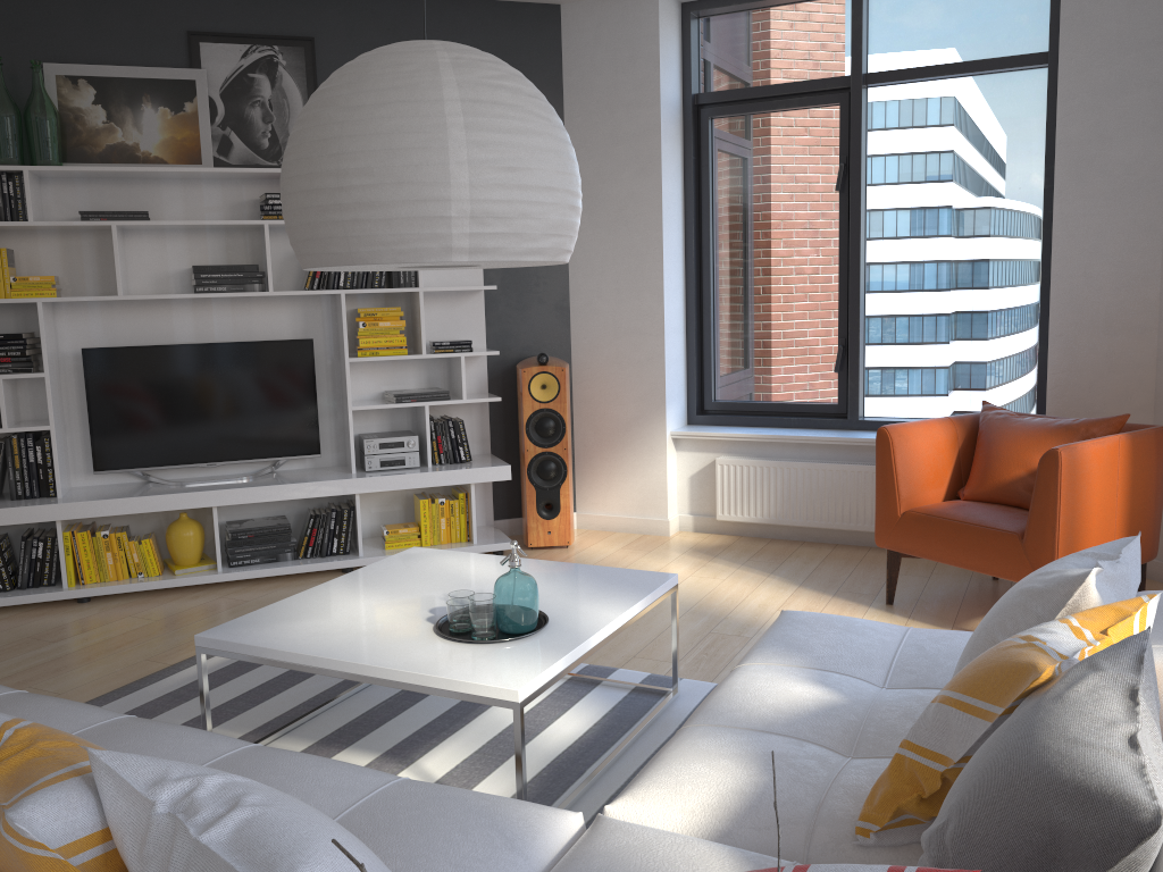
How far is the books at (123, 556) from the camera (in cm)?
498.2
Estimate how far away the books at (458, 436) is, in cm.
554.1
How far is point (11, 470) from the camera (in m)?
4.868
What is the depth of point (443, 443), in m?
5.495
